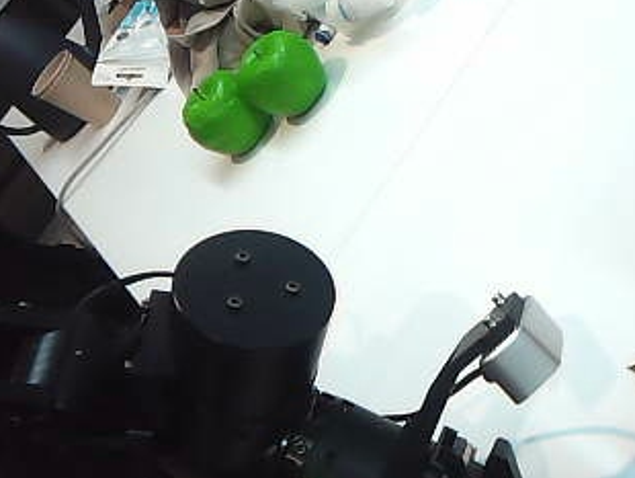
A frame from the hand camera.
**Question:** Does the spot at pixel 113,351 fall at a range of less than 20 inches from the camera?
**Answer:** yes

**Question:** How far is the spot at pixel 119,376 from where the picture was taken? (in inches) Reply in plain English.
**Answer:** The range from the camera to the spot at pixel 119,376 is 15.5 inches.

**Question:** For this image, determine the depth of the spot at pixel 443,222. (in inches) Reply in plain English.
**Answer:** From the viewpoint of this photo, the spot at pixel 443,222 is 25.2 inches away.

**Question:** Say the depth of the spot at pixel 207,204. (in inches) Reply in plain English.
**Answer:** The estimated depth of the spot at pixel 207,204 from the camera is 38.1 inches.

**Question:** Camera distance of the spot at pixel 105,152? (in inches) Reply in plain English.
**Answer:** The photo places the spot at pixel 105,152 at a depth of 52.5 inches.

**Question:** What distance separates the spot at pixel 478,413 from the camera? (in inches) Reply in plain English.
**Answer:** The depth at the spot at pixel 478,413 is 20.5 inches.

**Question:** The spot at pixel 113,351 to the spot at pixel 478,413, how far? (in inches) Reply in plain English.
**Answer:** A straight line from the spot at pixel 113,351 to the spot at pixel 478,413 would be 8.4 inches long.

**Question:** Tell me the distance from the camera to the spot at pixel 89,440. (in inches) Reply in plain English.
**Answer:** The estimated depth of the spot at pixel 89,440 from the camera is 15.0 inches.

